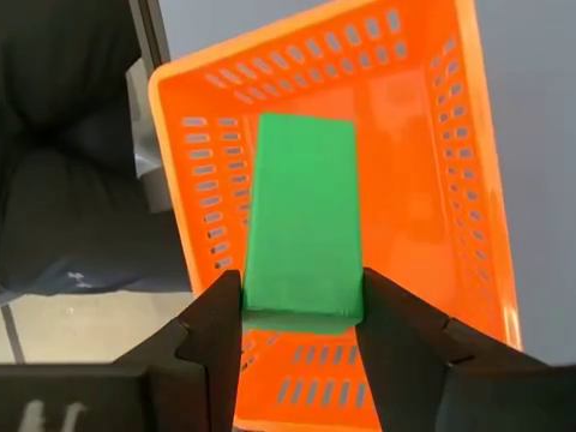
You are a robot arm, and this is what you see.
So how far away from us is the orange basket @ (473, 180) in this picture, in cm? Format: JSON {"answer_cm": 12.6}
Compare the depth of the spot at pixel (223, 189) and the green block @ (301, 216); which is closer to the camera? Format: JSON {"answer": "green block @ (301, 216)"}
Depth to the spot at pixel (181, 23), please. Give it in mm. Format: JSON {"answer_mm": 203}
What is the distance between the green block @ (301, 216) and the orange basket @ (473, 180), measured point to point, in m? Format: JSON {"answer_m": 0.062}
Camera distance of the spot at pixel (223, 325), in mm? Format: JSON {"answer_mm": 72}
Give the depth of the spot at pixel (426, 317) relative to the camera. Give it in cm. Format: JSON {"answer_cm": 7.6}
